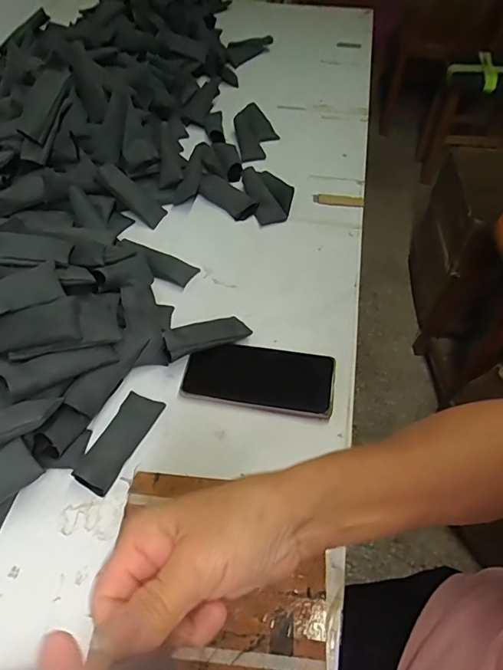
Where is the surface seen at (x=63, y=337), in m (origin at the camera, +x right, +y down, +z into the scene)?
(-0.181, 0.003, 0.449)

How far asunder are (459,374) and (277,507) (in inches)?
55.24

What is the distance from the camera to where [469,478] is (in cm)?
28.0

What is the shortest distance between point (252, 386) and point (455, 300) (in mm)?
1039

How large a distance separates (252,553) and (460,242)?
1.211m

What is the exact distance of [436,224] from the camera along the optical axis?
4.032 feet

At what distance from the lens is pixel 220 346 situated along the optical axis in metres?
0.525

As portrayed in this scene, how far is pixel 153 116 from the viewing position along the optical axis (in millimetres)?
771

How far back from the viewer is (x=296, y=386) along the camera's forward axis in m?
0.493

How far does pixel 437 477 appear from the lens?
10.77 inches

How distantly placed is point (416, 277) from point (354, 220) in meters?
0.758

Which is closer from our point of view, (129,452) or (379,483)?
(379,483)

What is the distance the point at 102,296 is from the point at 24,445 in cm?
18.2

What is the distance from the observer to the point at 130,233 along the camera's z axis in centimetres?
69.2

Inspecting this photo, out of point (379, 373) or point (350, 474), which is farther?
point (379, 373)

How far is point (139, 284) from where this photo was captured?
54.3cm

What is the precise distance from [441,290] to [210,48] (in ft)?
2.848

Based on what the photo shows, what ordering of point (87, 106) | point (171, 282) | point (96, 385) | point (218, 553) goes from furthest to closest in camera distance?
point (87, 106)
point (171, 282)
point (96, 385)
point (218, 553)

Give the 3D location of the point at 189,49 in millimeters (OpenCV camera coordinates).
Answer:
(-120, -555, 907)

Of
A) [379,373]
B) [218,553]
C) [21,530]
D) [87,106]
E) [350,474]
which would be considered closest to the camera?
[218,553]

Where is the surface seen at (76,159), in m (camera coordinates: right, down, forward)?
(-0.254, -0.255, 0.677)

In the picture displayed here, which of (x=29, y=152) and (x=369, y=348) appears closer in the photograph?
(x=29, y=152)

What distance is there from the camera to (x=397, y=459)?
0.274 meters
